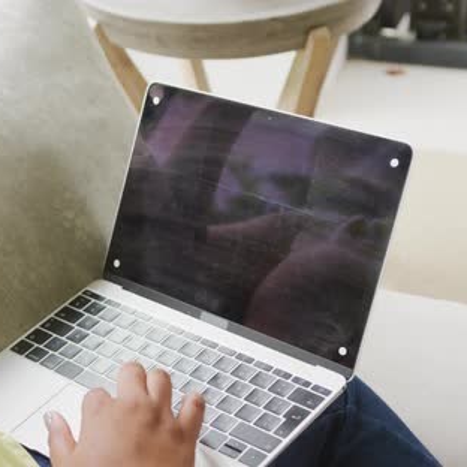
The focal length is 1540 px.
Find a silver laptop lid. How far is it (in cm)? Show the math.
Pixel: (259, 222)
Endpoints: (130, 165), (376, 276)
Span in pixels = sqrt((376 - 130)**2 + (276 - 165)**2) = 270 px
Actual span ~ 26.0 cm
Distance from the camera = focal length * actual span / span in pixels = 1540 * 26.0 / 270 = 148.3 cm
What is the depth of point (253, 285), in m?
1.493
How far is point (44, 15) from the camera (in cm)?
161.0
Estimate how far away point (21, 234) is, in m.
1.506
